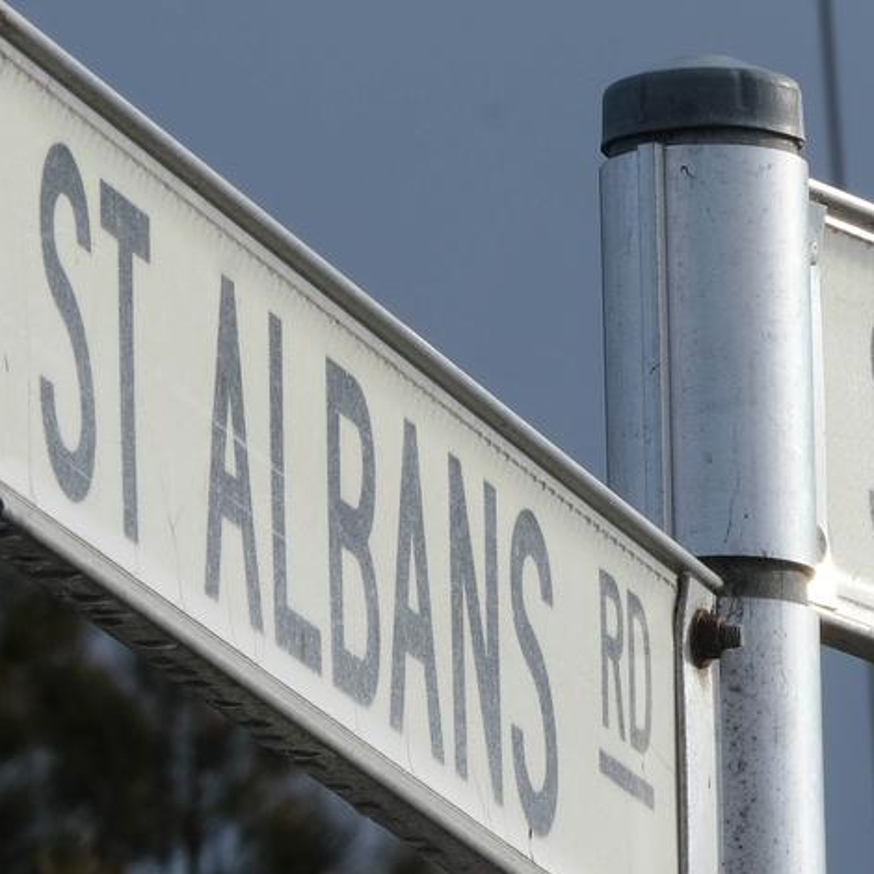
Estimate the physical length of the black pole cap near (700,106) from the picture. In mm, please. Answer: 63 millimeters.
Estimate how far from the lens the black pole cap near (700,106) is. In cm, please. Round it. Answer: Its depth is about 189 centimeters.
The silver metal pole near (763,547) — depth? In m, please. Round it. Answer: Roughly 1.86 meters.
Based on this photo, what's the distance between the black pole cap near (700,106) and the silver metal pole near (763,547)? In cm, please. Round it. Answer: About 15 centimeters apart.
